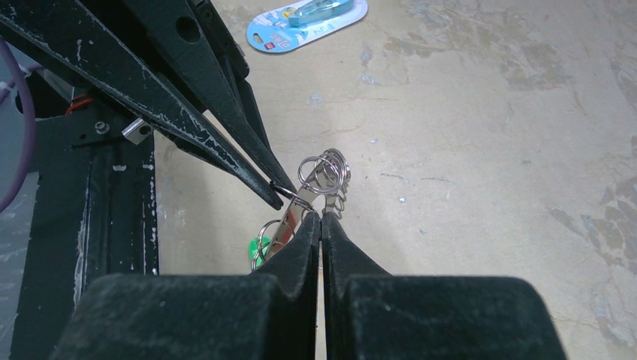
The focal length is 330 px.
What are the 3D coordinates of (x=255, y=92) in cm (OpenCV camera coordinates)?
(-8.0, -10.7, 37.4)

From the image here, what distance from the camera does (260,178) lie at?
0.473 ft

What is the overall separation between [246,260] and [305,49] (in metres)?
0.266

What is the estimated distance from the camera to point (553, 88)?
1.225 feet

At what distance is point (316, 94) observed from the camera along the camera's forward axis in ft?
1.218

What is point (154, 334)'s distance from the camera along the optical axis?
3.0 cm

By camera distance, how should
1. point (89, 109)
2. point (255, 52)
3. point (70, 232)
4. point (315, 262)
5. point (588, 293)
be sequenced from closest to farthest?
point (315, 262) < point (588, 293) < point (70, 232) < point (89, 109) < point (255, 52)

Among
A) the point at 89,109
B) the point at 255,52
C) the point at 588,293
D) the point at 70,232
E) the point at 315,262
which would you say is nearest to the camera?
the point at 315,262

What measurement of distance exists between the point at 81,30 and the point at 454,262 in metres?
0.290

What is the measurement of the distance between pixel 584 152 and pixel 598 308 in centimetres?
15.8

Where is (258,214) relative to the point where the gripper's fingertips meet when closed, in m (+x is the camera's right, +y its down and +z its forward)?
(-0.060, 0.012, 0.158)

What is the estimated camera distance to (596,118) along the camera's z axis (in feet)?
1.161

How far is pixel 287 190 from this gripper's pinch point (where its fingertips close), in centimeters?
2.0

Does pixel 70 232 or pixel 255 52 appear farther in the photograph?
pixel 255 52

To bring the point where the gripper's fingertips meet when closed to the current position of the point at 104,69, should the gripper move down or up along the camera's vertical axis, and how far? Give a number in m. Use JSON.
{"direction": "up", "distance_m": 0.057}

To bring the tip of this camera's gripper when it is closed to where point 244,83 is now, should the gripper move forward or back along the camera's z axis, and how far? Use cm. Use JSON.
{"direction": "forward", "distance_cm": 3.4}

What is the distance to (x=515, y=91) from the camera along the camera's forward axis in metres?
0.372

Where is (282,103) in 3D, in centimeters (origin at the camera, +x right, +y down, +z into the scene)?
(-4.8, -9.1, 36.6)

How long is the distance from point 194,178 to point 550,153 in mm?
364

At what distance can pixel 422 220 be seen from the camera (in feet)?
0.994

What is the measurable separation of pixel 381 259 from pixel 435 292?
0.864ft

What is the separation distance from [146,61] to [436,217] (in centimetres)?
26.2

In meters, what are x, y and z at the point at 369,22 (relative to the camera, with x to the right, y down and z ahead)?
(0.058, -0.214, 0.425)

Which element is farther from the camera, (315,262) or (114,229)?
(114,229)

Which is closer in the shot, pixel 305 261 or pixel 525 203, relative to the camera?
pixel 305 261

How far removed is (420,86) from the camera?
0.375 metres

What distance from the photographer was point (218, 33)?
161 mm
